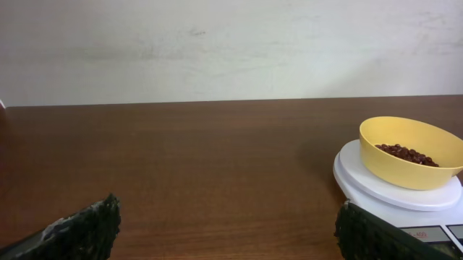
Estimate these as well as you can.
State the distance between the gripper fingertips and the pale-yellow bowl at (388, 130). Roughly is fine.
14 inches.

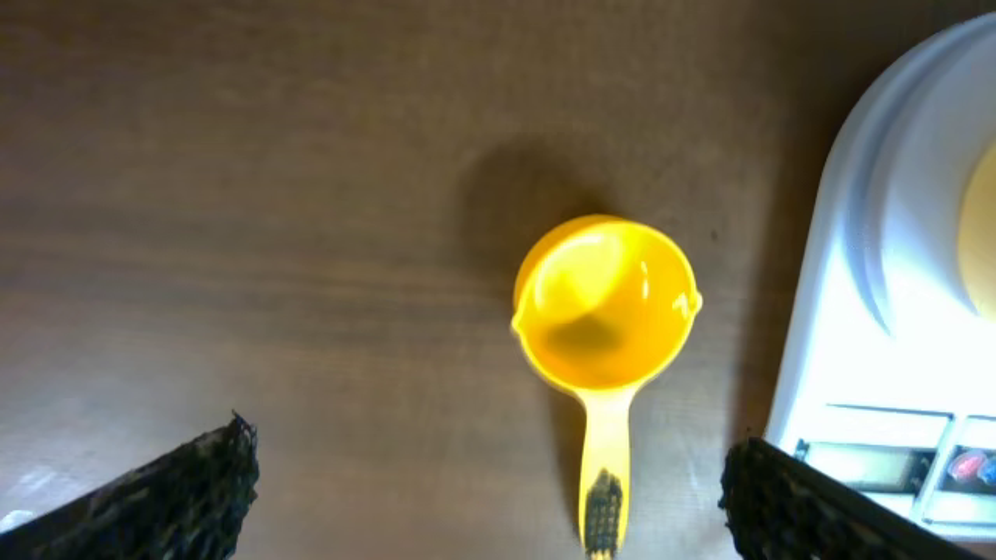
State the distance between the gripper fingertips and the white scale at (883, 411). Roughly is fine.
8 inches.

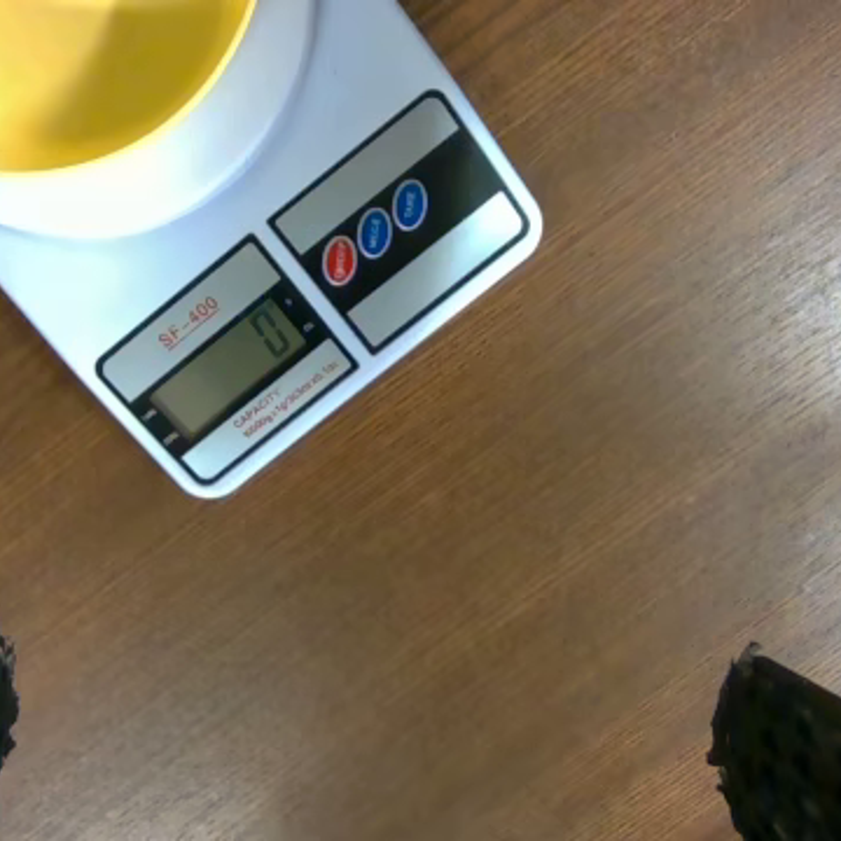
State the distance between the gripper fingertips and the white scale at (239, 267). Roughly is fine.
7 inches.

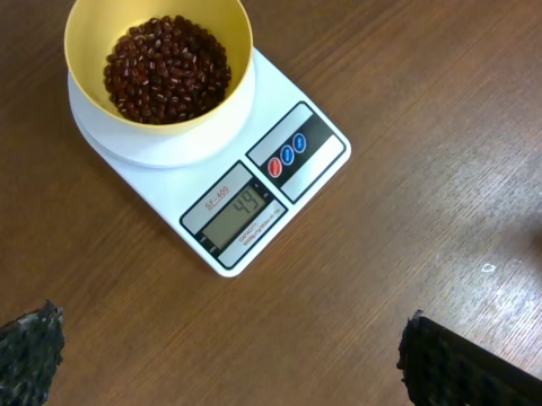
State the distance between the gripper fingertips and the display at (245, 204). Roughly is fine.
8 inches.

